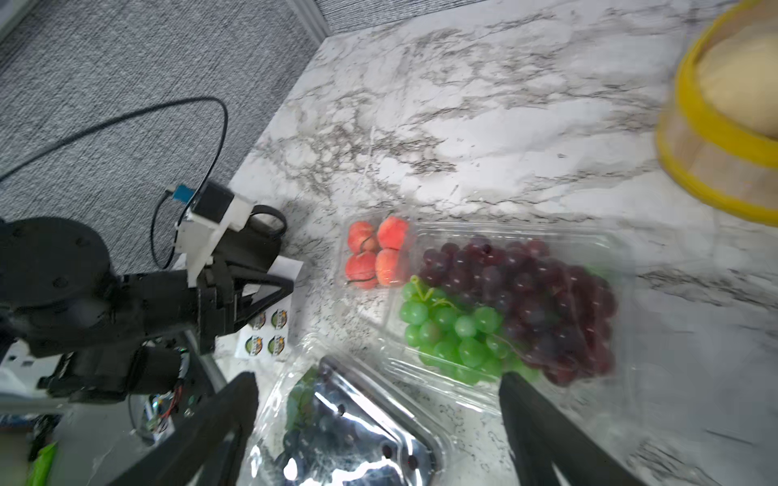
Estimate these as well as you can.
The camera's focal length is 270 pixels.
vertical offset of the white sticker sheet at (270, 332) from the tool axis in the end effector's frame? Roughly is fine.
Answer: Down: 21 cm.
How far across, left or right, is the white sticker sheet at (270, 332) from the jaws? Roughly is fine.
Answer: Left: 16 cm.
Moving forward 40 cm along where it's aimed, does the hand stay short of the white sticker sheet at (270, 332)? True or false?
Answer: False.
